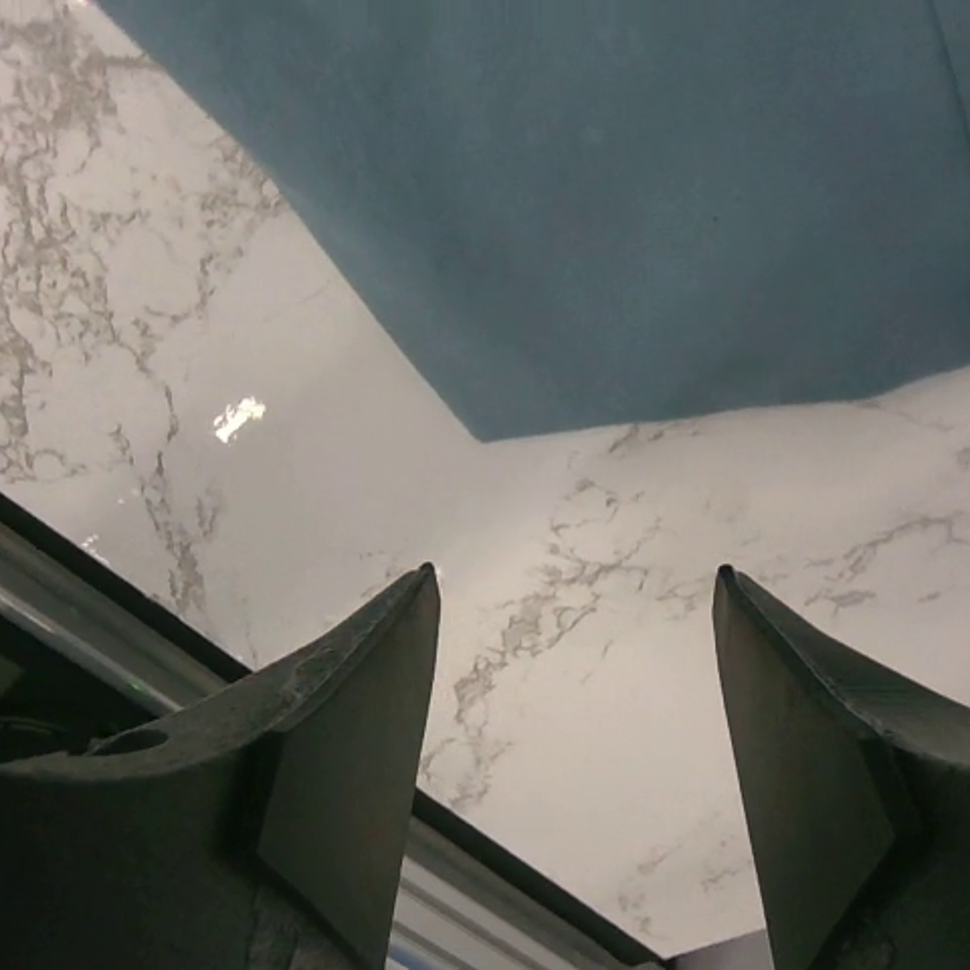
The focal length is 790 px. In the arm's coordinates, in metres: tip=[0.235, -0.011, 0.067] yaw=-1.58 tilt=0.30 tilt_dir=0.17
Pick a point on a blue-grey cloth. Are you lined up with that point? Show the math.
Blue-grey cloth: pixel (607, 211)
Going straight down, the gripper lands at: (586, 439)
Error right in the picture ≈ 0.004 m
Error up in the picture ≈ 0.057 m
Picture right, in the arm's axes = (cos(yaw), sin(yaw)) = (cos(-1.58), sin(-1.58)) = (-0.009, -1.000)
Picture up, in the arm's axes = (-sin(yaw), cos(yaw)) = (1.000, -0.009)
Move = error right · picture right + error up · picture up = 0.004 · (-0.009, -1.000) + 0.057 · (1.000, -0.009) = (0.057, -0.005) m
Goal = tip + move = (0.235, -0.011) + (0.057, -0.005) = (0.292, -0.016) m
Distance to move = √(0.057² + (-0.005)²) = 0.057 m
Lined up (within 0.02 m)? 0.057 ≥ 0.02, so no
